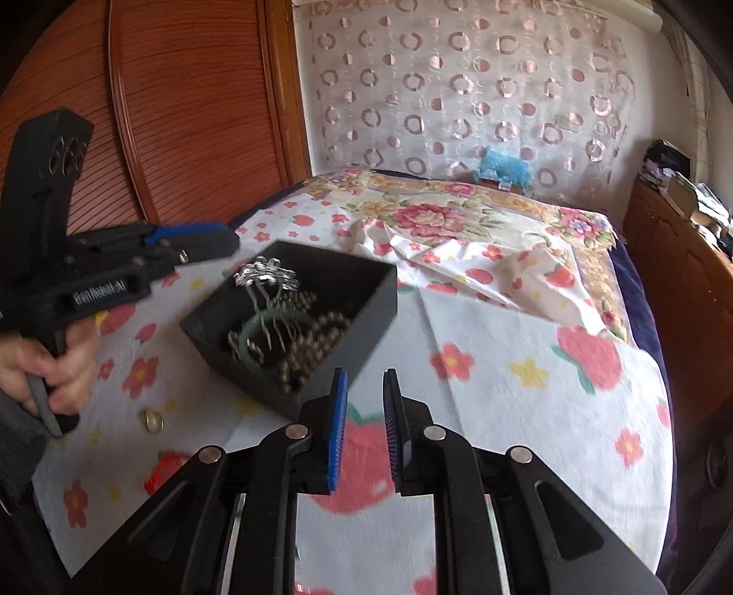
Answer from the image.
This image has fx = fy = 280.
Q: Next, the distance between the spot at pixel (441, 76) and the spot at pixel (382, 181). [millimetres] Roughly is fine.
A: 976 millimeters
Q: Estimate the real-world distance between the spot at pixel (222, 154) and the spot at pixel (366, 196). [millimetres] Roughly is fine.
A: 634 millimeters
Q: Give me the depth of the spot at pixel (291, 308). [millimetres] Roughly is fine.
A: 240 millimeters
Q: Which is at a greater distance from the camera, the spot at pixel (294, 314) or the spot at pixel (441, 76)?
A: The spot at pixel (441, 76)
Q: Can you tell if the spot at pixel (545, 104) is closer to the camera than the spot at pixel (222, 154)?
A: No
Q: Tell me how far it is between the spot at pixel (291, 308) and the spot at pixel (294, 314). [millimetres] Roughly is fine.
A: 6 millimeters
